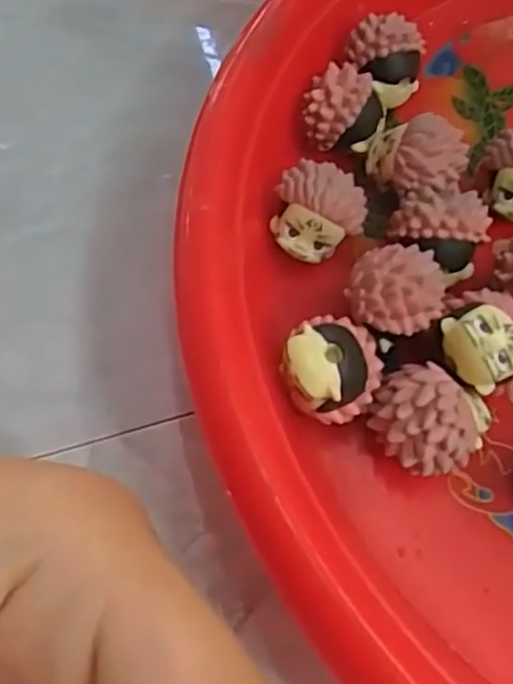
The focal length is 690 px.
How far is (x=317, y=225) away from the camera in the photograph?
0.144m

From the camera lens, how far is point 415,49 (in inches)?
6.44

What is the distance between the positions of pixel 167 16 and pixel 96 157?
5.5 cm

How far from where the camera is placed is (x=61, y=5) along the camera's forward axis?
0.205 metres

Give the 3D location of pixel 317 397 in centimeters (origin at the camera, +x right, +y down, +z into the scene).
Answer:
(1.1, 1.0, 12.6)

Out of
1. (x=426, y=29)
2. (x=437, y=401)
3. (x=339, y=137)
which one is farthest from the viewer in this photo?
(x=426, y=29)

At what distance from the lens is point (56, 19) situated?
7.97 inches

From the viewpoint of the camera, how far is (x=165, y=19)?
0.197 m

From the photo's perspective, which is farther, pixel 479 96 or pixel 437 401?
pixel 479 96

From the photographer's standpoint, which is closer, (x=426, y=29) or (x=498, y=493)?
(x=498, y=493)

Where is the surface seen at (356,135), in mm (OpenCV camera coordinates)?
(23, -48, 159)

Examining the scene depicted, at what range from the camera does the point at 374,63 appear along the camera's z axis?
6.38 inches

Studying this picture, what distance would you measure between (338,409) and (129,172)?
8.6 cm

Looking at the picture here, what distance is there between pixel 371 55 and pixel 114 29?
0.080 m

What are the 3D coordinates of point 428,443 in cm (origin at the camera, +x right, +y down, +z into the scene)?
(3.0, 1.8, 12.2)

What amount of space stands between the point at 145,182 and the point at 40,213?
0.027 m

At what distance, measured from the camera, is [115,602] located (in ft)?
0.265

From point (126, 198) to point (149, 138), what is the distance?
2.0cm

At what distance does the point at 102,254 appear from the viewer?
0.539 feet

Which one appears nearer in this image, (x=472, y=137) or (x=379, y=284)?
(x=379, y=284)

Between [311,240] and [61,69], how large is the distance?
0.097 meters

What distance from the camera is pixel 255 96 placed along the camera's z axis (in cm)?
15.0

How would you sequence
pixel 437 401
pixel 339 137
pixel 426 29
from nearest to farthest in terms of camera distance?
pixel 437 401 < pixel 339 137 < pixel 426 29
